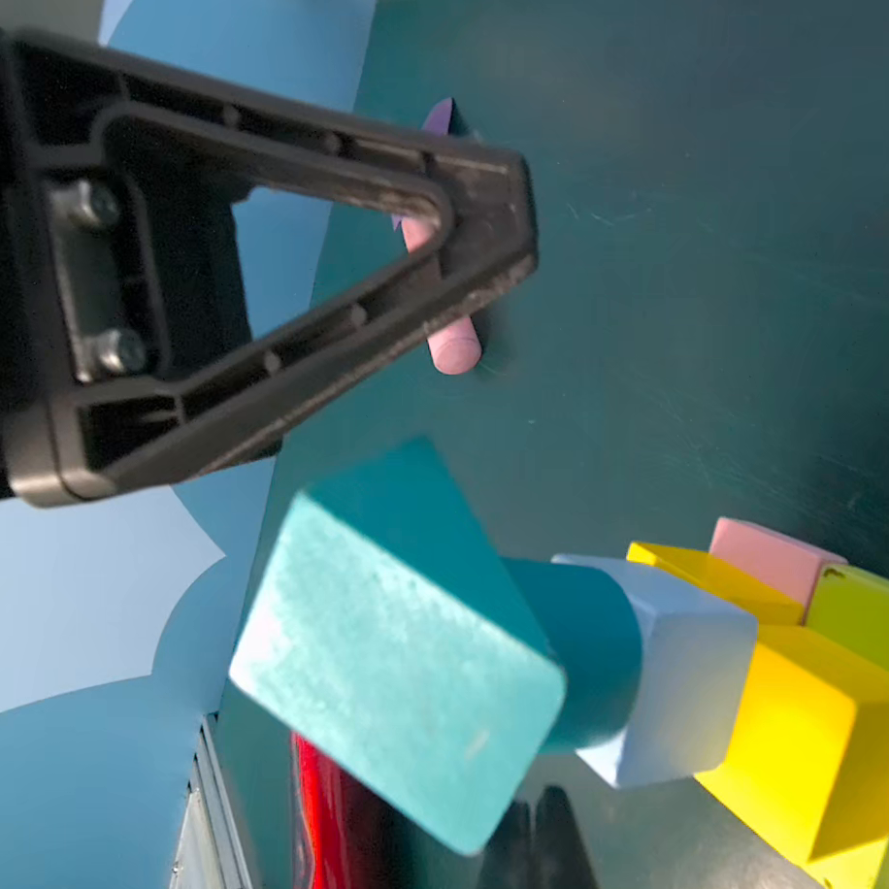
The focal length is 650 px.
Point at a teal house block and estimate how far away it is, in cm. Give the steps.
Pixel: (390, 652)
Endpoints: (280, 525), (550, 730)
Span in pixels = sqrt((550 - 280)**2 + (730 - 525)**2) = 339 px
Actual span ~ 4.1 cm
Depth = focal length * actual span / span in pixels = 650 * 4.1 / 339 = 7.9 cm
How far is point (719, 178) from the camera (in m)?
0.230
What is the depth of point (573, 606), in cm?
10.6
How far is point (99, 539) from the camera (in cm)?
60.0
